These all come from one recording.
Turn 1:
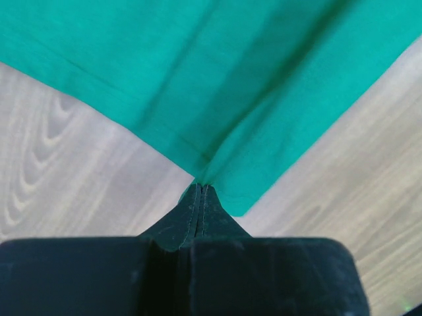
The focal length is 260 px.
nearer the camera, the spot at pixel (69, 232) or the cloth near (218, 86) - The cloth near (218, 86).
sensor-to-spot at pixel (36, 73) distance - 17.3 centimetres.
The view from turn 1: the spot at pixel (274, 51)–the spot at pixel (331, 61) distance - 3.7 centimetres.
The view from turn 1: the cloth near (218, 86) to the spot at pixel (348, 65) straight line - 8.6 centimetres.
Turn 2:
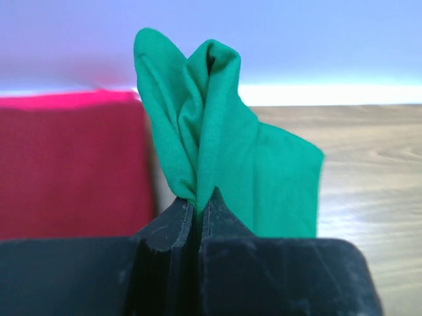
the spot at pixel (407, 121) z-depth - 33.2 centimetres.
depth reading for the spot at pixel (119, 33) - 20.4 centimetres.
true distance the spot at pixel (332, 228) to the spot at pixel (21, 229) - 30.7 centimetres.
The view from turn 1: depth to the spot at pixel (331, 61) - 16.4 centimetres.
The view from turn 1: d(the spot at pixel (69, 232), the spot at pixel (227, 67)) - 20.0 centimetres.
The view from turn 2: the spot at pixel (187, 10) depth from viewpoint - 19.0 centimetres.
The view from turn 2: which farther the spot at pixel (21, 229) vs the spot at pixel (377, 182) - The spot at pixel (377, 182).
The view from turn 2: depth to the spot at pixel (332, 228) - 28.9 centimetres.
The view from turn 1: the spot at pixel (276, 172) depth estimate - 20.4 centimetres.
